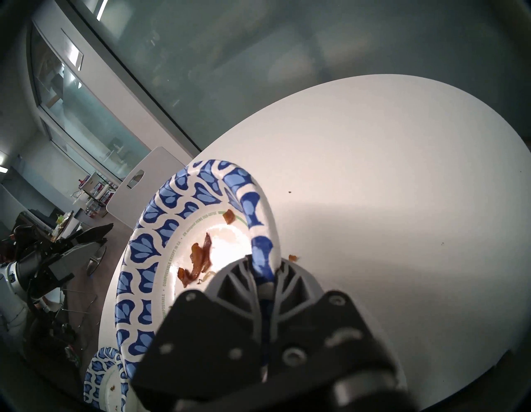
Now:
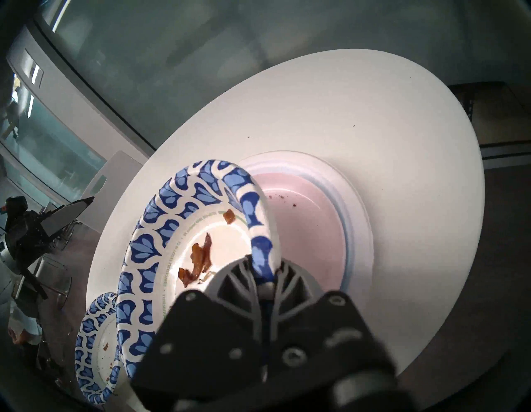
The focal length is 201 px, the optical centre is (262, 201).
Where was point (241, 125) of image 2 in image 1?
[284, 165]
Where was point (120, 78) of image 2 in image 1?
[163, 70]
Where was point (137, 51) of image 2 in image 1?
[180, 44]
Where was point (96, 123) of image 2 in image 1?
[139, 113]
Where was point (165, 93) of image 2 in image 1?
[209, 91]
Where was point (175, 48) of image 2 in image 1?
[221, 44]
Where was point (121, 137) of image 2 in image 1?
[163, 130]
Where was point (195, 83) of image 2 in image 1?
[241, 84]
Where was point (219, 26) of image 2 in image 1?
[273, 23]
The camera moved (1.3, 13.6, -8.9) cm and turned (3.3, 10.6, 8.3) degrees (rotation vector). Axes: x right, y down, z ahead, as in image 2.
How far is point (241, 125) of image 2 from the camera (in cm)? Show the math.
Same point in image 1: (284, 165)
Lens distortion: small
Corrected for the turn = (284, 165) rotated by (-3.3, -10.6, -8.3) degrees = (242, 177)
Disparity in y = 177 - 125 = 52 px
Pixels from centre = 177 - 201 = -24 px
Depth = (focal length * move down - pixels from centre * move ahead) / disparity = (201 * 13.6 - (-24) * (-8.9)) / 52 = (2733.6 - 213.6) / 52 = 2520 / 52 = 48.5 cm
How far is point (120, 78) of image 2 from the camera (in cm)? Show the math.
Same point in image 1: (163, 70)
Lens distortion: too large to triangulate
Depth ~ 88.8 cm
